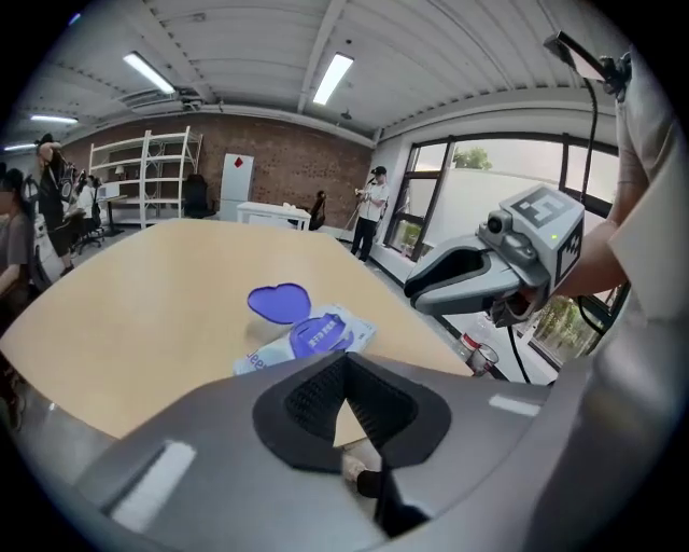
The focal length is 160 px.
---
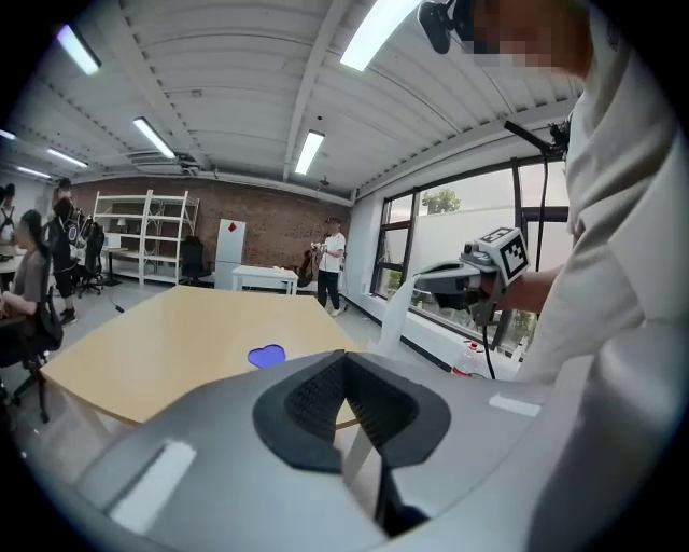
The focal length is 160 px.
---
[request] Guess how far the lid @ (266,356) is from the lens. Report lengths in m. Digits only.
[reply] 0.40
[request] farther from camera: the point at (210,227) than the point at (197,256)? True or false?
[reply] True
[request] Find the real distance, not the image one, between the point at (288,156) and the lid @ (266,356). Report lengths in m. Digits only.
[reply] 3.33
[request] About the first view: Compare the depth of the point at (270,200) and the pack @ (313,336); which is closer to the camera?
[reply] pack @ (313,336)
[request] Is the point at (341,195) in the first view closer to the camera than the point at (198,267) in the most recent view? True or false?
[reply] False
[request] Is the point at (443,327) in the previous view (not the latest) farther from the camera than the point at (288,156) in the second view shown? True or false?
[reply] False
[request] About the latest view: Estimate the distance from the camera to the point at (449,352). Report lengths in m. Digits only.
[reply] 1.71
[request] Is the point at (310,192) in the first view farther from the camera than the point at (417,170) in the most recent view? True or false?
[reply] True
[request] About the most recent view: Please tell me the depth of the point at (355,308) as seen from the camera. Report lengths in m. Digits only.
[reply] 3.93
